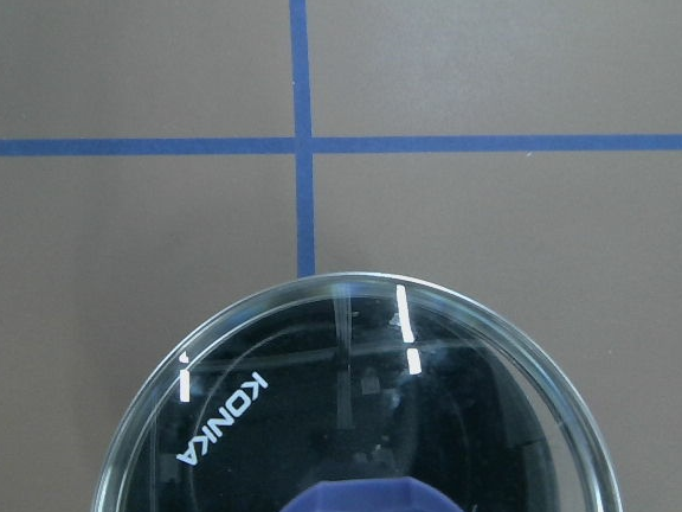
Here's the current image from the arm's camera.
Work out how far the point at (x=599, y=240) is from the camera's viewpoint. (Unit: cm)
32.2
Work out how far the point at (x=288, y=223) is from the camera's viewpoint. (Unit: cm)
31.1
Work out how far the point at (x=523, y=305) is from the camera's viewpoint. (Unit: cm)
31.4
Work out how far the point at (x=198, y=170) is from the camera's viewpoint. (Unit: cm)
31.2
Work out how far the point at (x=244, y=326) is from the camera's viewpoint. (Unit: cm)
22.2
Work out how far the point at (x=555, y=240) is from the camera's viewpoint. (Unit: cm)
32.0
